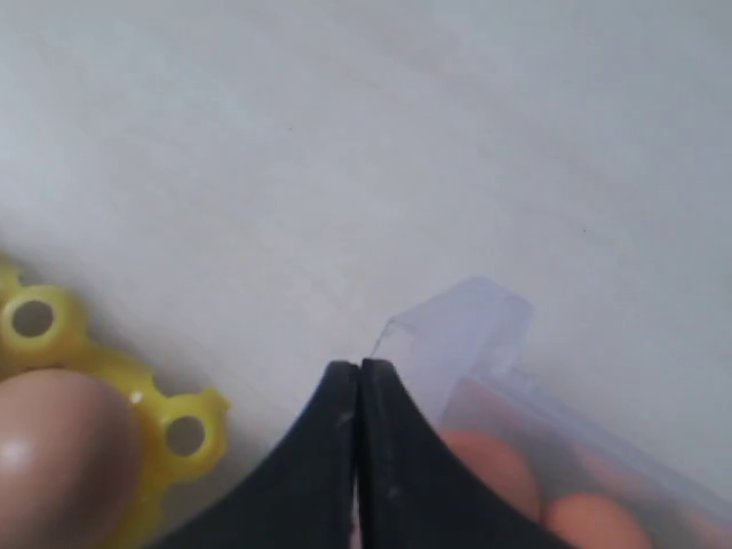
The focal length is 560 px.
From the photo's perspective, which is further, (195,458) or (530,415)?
(530,415)

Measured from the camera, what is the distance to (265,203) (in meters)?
0.206

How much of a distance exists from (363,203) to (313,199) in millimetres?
19

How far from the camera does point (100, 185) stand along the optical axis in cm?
19.6

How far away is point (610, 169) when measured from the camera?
243mm

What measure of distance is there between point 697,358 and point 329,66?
0.610ft

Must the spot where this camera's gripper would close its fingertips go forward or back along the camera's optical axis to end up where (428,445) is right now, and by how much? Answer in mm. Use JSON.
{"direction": "back", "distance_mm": 36}

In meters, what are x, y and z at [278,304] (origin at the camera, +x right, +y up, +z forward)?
(-0.030, -0.019, 0.197)

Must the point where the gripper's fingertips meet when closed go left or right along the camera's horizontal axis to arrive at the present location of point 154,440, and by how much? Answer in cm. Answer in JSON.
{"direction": "left", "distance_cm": 5.0}

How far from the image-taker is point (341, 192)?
0.213m

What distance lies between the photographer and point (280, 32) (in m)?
0.228

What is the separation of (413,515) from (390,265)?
14.6cm

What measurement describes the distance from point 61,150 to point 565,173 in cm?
19.3

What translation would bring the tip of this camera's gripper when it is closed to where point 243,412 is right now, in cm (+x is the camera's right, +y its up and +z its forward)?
(-3.9, -2.1, 6.5)

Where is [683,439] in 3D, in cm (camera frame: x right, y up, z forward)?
(11.9, -7.0, 21.2)

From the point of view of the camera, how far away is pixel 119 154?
0.658 feet

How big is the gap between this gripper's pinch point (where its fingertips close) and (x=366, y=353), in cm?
7.8

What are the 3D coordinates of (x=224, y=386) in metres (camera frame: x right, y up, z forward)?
(-0.046, -0.045, 0.186)

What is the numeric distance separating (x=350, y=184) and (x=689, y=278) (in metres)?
0.146

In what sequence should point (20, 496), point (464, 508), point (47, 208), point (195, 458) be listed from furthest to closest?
point (47, 208)
point (195, 458)
point (20, 496)
point (464, 508)

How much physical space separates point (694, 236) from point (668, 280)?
0.091 ft

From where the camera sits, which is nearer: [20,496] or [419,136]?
[20,496]

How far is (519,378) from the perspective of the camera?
0.676 feet

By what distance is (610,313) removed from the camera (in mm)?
222

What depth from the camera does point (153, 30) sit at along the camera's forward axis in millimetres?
216

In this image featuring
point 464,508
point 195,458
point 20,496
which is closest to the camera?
point 464,508
